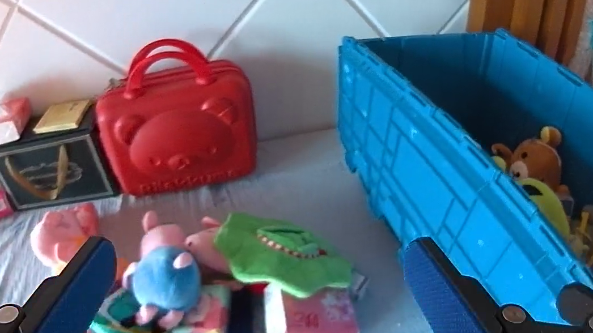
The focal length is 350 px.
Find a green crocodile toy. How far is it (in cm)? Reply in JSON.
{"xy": [283, 255], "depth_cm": 46.2}
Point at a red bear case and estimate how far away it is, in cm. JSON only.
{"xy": [178, 136], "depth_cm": 61.5}
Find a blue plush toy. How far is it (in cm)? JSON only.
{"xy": [164, 274], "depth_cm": 40.8}
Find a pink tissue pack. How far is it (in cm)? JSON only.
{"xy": [314, 320], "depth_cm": 40.6}
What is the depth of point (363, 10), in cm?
74.7
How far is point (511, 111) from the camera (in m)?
0.616
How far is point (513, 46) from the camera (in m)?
0.584
